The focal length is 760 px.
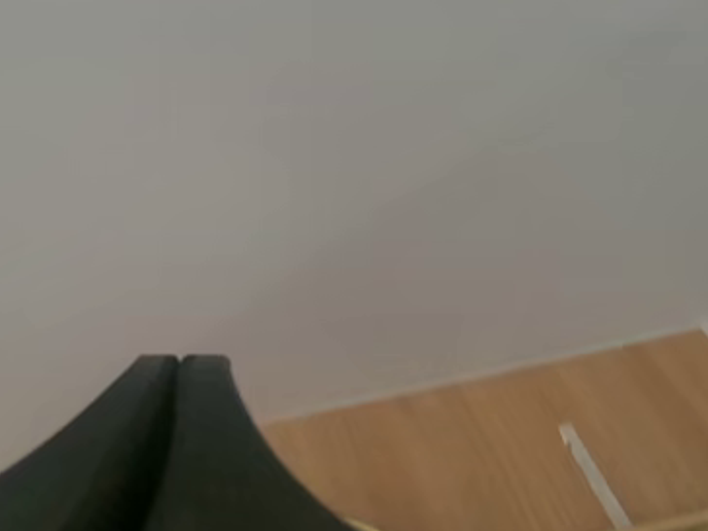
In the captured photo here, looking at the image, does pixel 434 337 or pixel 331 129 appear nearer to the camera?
pixel 331 129

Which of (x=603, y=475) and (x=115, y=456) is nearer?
(x=115, y=456)

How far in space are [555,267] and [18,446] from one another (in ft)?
1.335

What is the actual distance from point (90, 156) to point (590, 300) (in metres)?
0.399

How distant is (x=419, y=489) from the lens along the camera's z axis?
0.568 meters

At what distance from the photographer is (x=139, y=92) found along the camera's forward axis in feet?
1.159

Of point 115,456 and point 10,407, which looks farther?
point 10,407

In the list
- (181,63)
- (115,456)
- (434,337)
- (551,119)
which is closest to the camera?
(115,456)

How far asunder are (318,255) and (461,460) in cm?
21.0

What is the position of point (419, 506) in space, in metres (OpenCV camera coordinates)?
(0.044, 0.169, 0.560)

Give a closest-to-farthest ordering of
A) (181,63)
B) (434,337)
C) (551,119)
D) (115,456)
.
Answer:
1. (115,456)
2. (181,63)
3. (551,119)
4. (434,337)

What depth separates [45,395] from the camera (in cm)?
50.3

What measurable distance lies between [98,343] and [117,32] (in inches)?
8.90

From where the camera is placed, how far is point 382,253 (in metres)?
0.494

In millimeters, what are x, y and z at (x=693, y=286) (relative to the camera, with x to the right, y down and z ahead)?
(266, 15, 634)

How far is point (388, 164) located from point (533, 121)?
8.9cm

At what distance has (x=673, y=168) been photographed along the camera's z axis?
20.41 inches

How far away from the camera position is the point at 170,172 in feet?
1.295

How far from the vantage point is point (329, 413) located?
60.9 cm

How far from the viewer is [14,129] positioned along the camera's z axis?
34.7cm

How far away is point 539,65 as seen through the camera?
0.418 m

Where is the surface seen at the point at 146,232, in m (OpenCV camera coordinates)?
(-0.118, -0.019, 0.421)

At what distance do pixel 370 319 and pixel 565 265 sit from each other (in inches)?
5.72
